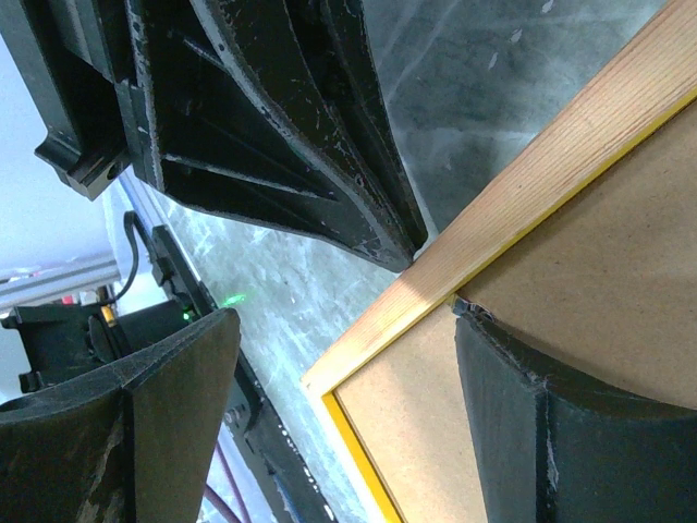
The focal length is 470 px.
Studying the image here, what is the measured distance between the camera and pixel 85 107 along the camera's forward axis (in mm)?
117

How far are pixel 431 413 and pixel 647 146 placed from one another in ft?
0.405

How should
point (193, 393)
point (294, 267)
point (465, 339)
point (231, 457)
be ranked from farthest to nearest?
point (231, 457) > point (294, 267) > point (465, 339) > point (193, 393)

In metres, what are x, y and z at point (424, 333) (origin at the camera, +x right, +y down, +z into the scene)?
(0.028, 0.027, 0.173)

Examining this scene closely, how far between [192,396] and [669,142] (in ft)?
0.391

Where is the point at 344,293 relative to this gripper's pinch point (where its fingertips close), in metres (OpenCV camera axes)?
(-0.001, -0.003, 0.079)

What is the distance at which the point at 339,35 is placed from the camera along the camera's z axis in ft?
0.361

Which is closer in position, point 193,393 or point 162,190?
point 193,393

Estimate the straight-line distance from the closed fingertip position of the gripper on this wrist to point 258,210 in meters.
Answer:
0.044

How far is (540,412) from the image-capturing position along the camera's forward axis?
77 millimetres

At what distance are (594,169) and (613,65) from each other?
2.0cm

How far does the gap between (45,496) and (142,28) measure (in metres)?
0.078

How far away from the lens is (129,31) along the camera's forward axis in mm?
91

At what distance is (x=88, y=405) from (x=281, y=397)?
0.273 metres

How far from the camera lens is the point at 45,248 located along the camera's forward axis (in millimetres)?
656

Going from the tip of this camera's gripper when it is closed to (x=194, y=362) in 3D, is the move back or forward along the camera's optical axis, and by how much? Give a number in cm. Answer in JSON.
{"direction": "back", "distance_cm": 3.7}

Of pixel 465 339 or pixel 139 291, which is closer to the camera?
pixel 465 339

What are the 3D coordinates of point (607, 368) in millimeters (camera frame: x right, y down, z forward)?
(67, 28, 120)

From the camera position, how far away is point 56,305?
0.354m

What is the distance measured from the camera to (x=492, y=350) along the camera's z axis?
10.6 cm

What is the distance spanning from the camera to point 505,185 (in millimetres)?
116

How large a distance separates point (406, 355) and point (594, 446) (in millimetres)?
127

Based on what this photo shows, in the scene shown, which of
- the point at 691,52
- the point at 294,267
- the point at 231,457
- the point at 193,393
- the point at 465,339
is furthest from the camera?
the point at 231,457

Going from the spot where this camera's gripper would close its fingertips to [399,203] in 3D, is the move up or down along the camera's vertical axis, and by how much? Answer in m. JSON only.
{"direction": "up", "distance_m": 0.035}

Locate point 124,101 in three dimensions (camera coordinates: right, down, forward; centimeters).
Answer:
(-5.2, -3.7, 11.1)

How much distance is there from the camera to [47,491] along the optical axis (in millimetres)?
62

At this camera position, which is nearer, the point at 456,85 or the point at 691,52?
the point at 691,52
